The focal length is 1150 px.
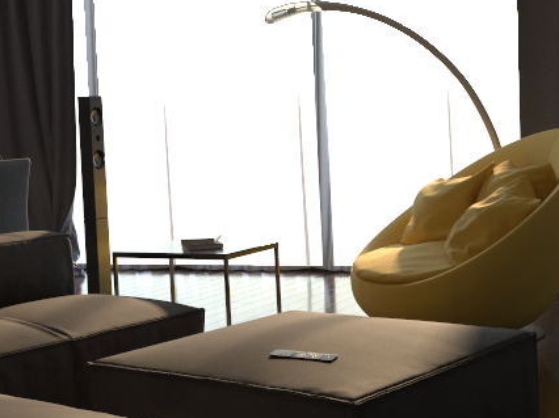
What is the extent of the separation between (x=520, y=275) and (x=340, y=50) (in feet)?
11.1

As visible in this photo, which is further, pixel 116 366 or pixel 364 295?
pixel 364 295

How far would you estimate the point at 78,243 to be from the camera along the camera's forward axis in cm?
900

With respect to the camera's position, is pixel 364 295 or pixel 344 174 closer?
pixel 364 295

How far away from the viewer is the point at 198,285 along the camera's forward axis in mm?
7960

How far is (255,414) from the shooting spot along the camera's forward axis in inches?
128

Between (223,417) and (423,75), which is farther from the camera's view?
(423,75)

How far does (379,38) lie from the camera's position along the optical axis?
7.89 meters

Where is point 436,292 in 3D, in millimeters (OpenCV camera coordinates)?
(690, 368, 5117)

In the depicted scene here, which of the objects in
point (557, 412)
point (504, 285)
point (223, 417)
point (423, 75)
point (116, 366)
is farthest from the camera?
point (423, 75)

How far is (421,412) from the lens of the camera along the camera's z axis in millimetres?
3264

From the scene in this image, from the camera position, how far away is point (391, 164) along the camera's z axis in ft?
26.1

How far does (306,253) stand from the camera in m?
8.31

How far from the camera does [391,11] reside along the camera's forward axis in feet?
26.0

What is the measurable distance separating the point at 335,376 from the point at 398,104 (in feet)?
16.1

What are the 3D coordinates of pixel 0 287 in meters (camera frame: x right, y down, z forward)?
(-1.15, 0.32, 4.78)

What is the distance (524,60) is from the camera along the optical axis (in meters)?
7.18

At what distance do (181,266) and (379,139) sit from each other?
1835 millimetres

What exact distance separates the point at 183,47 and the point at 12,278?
3977 millimetres

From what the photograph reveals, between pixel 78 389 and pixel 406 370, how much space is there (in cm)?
134

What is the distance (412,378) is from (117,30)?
238 inches

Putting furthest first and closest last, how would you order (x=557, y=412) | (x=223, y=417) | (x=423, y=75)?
1. (x=423, y=75)
2. (x=557, y=412)
3. (x=223, y=417)

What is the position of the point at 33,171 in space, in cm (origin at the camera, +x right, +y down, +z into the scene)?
(-192, -30, 900)
